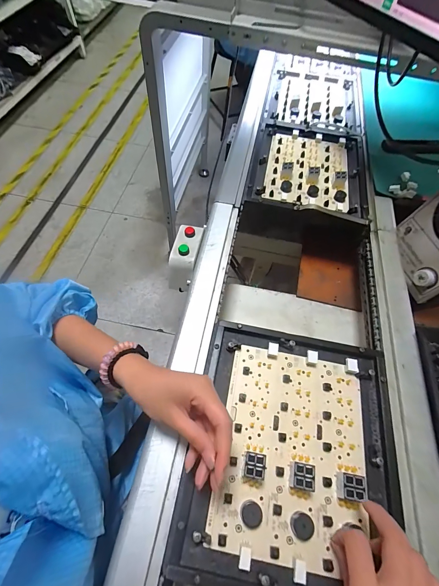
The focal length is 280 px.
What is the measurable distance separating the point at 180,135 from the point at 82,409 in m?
0.998

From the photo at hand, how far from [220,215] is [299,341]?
0.258m

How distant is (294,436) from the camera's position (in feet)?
1.087

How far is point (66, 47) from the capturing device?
2019mm

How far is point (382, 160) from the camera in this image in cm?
60.5

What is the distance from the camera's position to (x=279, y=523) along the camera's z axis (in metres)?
0.289

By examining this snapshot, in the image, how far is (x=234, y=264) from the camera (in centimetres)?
68.9

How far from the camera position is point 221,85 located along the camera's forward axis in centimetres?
185.0

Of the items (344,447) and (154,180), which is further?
(154,180)

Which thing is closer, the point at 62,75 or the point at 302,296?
the point at 302,296

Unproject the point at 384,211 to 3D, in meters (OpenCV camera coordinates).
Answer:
(0.310, -0.154, 0.520)

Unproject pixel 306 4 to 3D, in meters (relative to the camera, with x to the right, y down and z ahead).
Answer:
(0.181, -0.596, 0.572)

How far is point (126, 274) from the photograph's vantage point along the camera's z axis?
51.08 inches

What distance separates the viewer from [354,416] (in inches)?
13.64

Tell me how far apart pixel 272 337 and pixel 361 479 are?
18.1 cm

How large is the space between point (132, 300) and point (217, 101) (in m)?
1.574

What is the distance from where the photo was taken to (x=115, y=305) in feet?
4.026

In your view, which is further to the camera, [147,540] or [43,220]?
[43,220]

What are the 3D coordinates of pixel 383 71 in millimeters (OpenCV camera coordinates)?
(344, -463, 579)

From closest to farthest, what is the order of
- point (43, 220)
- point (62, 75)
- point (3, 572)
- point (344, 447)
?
1. point (3, 572)
2. point (344, 447)
3. point (43, 220)
4. point (62, 75)

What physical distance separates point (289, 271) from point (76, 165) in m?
1.530

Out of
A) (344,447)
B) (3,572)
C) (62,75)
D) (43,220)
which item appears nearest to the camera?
(3,572)

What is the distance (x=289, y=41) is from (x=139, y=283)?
0.992 metres
